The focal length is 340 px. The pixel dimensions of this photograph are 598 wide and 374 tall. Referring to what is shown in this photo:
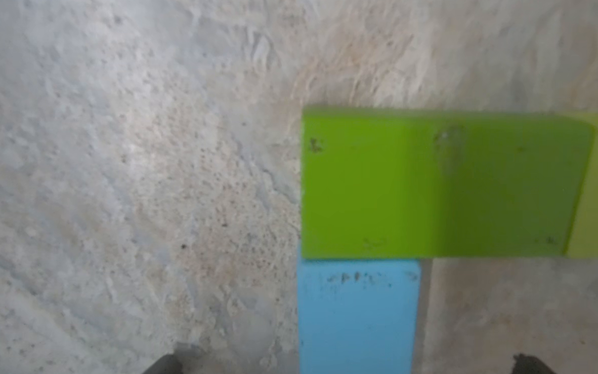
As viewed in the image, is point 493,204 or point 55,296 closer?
point 493,204

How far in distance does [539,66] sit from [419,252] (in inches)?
2.05

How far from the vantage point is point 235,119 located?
0.273 feet

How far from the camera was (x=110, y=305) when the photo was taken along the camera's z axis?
0.10 metres

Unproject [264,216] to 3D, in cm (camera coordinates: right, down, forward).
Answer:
(-0.8, 0.7, 9.1)

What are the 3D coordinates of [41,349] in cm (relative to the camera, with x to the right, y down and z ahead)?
(-6.9, 4.1, 10.6)

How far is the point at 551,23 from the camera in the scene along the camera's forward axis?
72mm

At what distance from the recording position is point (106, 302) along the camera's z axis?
0.10 m

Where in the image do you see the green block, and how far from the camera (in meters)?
(437, 183), 0.072 meters

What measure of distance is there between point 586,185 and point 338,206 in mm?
58

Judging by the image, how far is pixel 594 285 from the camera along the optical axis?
3.72 inches

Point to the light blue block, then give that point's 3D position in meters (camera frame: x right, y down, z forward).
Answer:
(355, 358), at (0.015, 0.041, 0.087)

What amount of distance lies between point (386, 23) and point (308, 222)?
46 millimetres

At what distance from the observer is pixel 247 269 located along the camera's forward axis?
0.10 m

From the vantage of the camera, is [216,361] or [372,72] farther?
[216,361]

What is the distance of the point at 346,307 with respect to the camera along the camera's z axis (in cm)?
8.2

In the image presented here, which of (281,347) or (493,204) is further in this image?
(281,347)

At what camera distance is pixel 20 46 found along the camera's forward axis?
8.0cm
